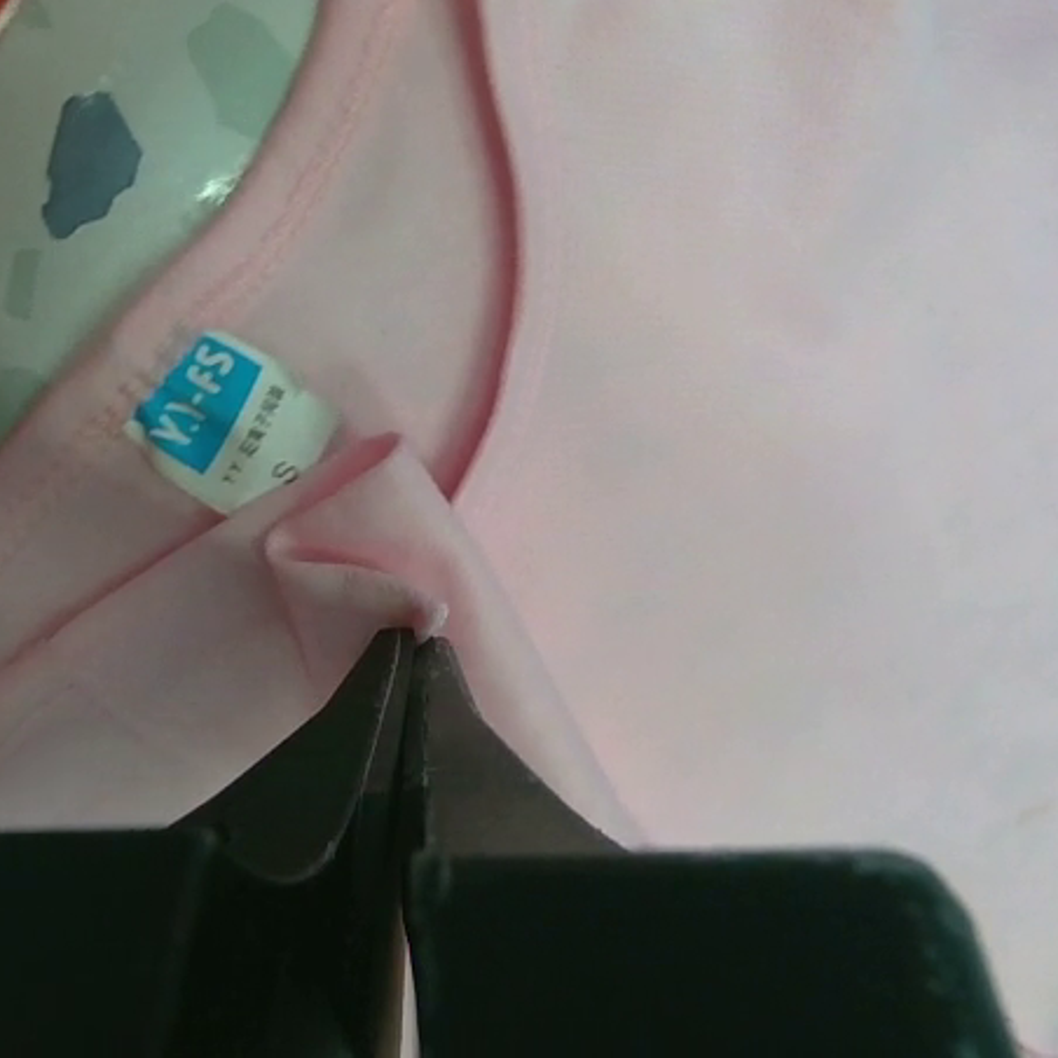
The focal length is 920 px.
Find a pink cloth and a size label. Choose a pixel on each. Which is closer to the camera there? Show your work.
Pink cloth: at (733, 284), depth: about 18.3 cm
Size label: at (228, 427), depth: about 14.3 cm
Depths: 14.3 < 18.3
Closer to the camera: size label
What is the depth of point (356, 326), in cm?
15.7
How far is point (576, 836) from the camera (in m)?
0.076
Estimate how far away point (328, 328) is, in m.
0.155
